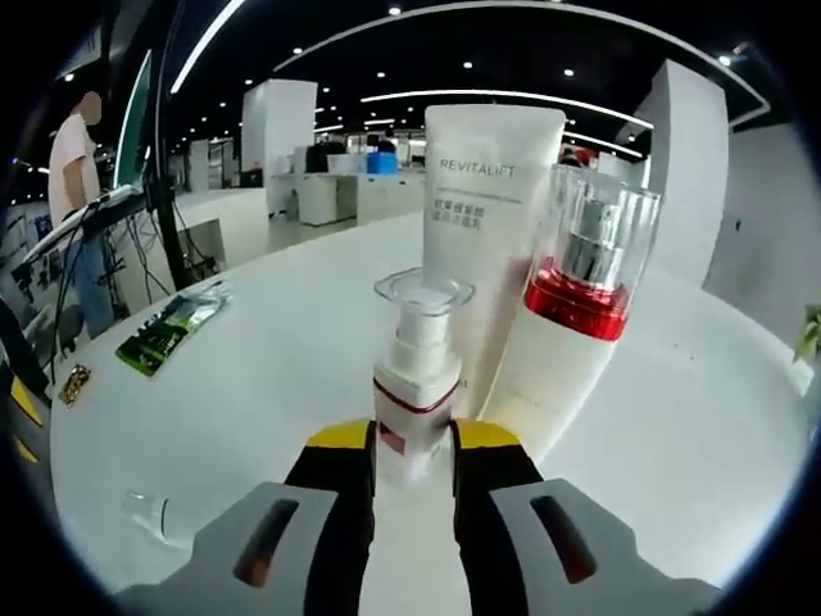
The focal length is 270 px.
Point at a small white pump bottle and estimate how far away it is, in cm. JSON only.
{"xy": [417, 375], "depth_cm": 9.2}
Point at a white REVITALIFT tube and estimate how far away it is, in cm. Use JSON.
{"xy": [491, 153], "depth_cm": 8.6}
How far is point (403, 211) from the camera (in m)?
2.649
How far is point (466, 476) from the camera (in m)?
0.066
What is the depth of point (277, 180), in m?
3.694
